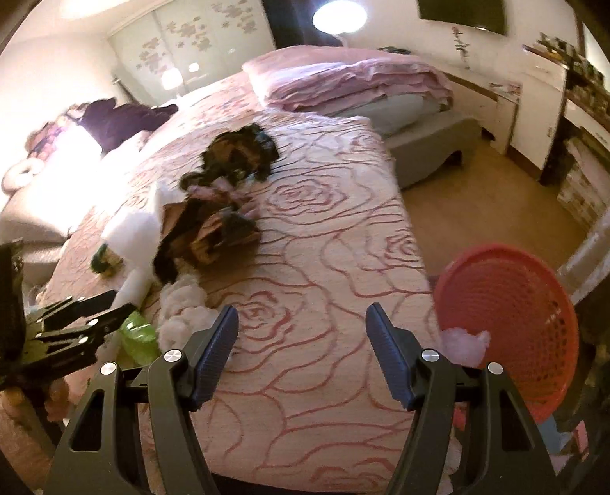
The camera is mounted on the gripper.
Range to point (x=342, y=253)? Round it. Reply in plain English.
The range from the camera to point (x=342, y=253) is 19 cm.
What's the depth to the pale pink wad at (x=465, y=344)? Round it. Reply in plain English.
The camera is separated from the pale pink wad at (x=465, y=344) by 24 cm.
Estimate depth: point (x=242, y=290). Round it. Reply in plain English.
Point (x=242, y=290) lies at roughly 19 cm from the camera.
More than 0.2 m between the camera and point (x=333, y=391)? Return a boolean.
false
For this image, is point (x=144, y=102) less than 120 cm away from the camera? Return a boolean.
false
